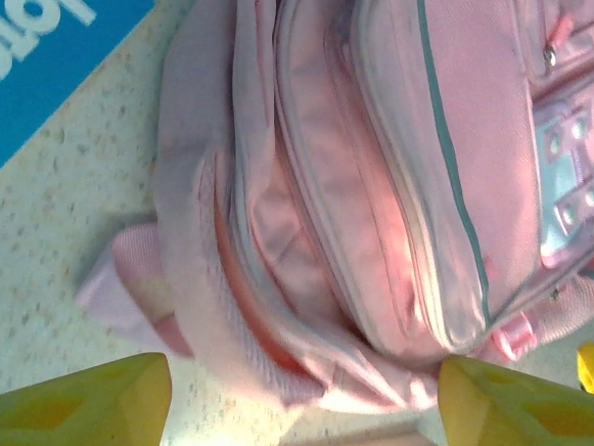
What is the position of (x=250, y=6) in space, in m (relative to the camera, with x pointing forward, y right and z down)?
(0.158, -0.018, -0.085)

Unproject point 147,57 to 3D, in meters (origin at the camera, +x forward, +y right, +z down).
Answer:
(0.187, -0.070, -0.077)

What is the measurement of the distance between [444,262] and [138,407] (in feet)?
0.558

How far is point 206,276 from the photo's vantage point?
0.156m

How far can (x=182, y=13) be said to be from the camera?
19.3 cm

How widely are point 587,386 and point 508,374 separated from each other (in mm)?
372

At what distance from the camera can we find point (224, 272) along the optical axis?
161 millimetres

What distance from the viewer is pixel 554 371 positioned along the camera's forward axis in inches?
17.25

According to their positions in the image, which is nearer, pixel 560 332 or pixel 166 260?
pixel 166 260

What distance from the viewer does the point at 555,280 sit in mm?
308

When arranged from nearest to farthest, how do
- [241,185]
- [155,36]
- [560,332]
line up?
1. [241,185]
2. [155,36]
3. [560,332]

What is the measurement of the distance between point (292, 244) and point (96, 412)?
0.439 ft

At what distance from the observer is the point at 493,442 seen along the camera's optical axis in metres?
0.068

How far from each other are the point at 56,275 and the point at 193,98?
3.93 inches

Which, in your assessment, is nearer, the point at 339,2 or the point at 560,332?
the point at 339,2

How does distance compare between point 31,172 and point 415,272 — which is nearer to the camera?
point 31,172

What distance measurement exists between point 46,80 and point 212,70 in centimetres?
6.9

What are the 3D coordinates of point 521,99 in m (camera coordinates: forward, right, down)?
(0.244, 0.138, -0.076)

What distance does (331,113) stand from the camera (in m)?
0.183

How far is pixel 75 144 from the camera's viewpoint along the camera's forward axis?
0.176 meters

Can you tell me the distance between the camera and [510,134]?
24.2 centimetres

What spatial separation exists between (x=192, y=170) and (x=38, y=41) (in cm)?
8.5

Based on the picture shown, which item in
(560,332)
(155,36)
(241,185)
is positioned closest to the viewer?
(241,185)
